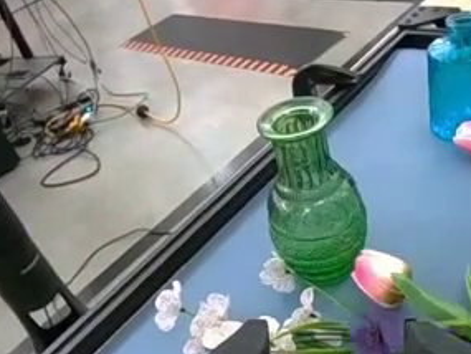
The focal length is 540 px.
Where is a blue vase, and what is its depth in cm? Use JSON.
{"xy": [461, 52], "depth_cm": 47.0}
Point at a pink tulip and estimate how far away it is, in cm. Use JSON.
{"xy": [377, 265], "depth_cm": 37.3}
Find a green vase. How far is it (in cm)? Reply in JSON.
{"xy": [319, 220], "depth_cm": 37.0}
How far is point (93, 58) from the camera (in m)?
3.37
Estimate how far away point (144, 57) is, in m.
3.20
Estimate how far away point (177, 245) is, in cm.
46.3
